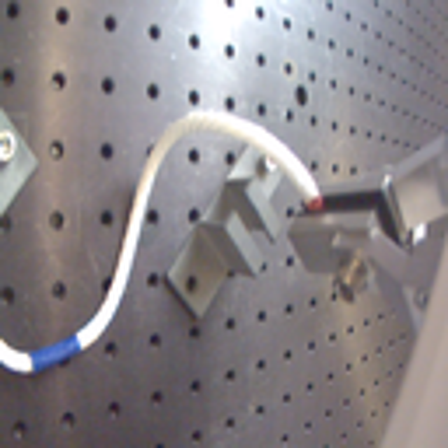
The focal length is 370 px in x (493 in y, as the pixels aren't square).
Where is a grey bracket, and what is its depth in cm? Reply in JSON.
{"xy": [222, 246], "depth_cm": 19.4}
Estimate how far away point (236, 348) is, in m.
0.218
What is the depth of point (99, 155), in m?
0.166
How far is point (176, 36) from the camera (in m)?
0.187
